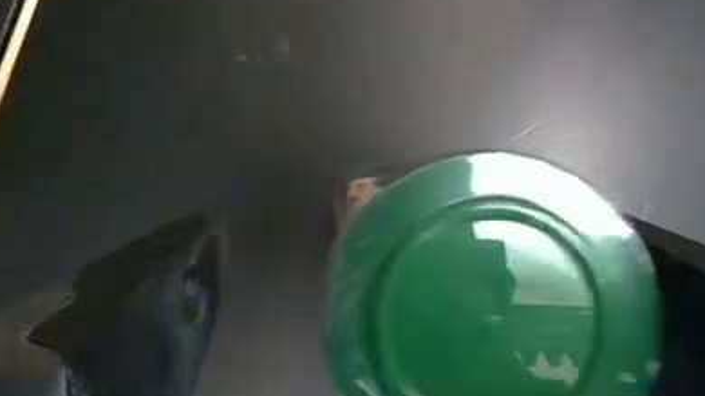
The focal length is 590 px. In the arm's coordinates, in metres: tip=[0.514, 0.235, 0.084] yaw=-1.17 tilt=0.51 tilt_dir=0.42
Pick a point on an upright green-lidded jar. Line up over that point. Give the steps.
Upright green-lidded jar: at (494, 299)
Where the gripper would land: (409, 230)
Gap right in the picture ≈ 0.007 m
Gap up in the picture ≈ -0.007 m
Picture right, in the arm's axes = (cos(yaw), sin(yaw)) = (cos(-1.17), sin(-1.17)) = (0.390, -0.921)
Picture up, in the arm's axes = (-sin(yaw), cos(yaw)) = (0.921, 0.390)
Move = gap right × picture right + gap up × picture up = 0.007 × (0.390, -0.921) + (-0.007) × (0.921, 0.390) = (-0.004, -0.009) m
New position = tip + move = (0.514, 0.235) + (-0.004, -0.009) = (0.510, 0.226) m
Distance to move = √((-0.004)² + (-0.009)²) = 0.010 m
Lined up already (within 0.02 m)? 0.010 < 0.02, so yes
